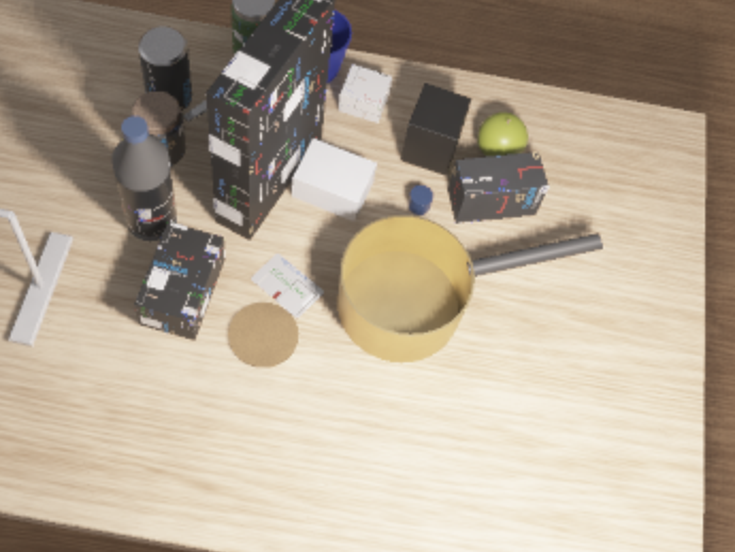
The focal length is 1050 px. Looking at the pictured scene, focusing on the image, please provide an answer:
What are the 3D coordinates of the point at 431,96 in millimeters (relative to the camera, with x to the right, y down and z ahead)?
(88, -247, 1445)

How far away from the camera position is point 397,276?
1.42 m

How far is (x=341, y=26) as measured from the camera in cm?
151.8

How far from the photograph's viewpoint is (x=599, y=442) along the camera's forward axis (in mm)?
1347

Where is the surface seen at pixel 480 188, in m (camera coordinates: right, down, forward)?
(0.151, -0.117, 1.405)

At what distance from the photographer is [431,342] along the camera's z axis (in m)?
1.32

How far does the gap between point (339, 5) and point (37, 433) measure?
1532mm

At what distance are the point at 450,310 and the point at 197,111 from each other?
1.520ft

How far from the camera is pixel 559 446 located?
134.0 centimetres

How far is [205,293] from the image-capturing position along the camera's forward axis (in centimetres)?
133.5

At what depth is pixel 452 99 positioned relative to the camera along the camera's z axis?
1.45 metres

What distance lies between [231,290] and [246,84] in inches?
12.71

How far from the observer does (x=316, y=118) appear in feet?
4.70

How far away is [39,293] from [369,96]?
53.0cm

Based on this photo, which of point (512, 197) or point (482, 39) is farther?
point (482, 39)
